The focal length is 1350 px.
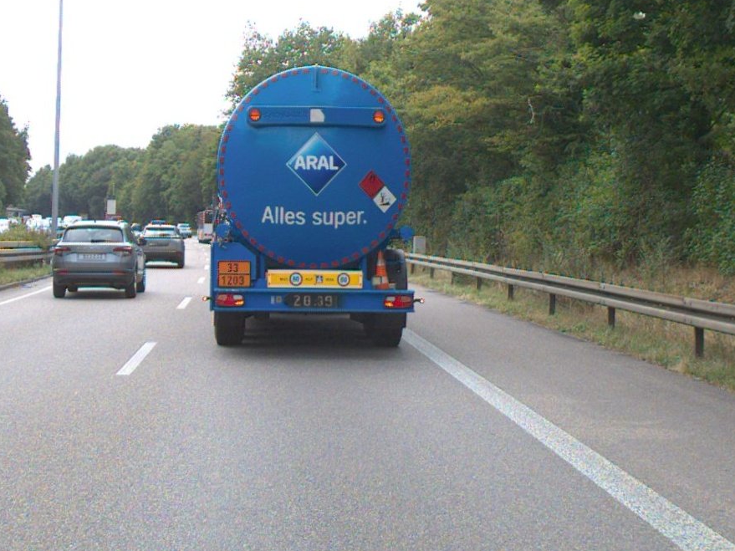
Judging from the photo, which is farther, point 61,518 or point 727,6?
point 727,6

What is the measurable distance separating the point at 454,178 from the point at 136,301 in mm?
28939

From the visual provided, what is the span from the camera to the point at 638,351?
57.4 ft

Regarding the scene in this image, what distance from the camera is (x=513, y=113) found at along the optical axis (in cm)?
4145

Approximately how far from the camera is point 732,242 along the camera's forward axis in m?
25.8

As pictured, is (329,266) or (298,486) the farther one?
(329,266)

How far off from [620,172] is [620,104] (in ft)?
5.57

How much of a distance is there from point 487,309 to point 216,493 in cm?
1846

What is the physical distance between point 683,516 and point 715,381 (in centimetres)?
702

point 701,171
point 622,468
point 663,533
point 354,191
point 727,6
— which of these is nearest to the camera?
point 663,533

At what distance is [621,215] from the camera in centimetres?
3205

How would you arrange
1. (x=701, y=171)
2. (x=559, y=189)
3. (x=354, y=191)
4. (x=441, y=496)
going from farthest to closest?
(x=559, y=189) > (x=701, y=171) > (x=354, y=191) > (x=441, y=496)

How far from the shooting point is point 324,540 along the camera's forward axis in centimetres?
680

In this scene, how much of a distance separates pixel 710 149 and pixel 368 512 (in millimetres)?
25680

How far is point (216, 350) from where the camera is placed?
16988mm

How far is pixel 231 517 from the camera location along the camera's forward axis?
7.17m

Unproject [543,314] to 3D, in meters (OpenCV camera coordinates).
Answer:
(3.10, 0.66, 24.09)

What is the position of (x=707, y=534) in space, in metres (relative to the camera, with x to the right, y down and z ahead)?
(1.73, 1.26, 7.02)

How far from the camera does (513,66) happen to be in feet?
135

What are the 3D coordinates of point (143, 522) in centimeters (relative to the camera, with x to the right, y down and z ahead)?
(-116, 122, 701)

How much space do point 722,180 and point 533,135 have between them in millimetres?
14094

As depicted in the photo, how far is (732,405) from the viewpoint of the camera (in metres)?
12.3

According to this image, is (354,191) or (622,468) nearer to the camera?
(622,468)
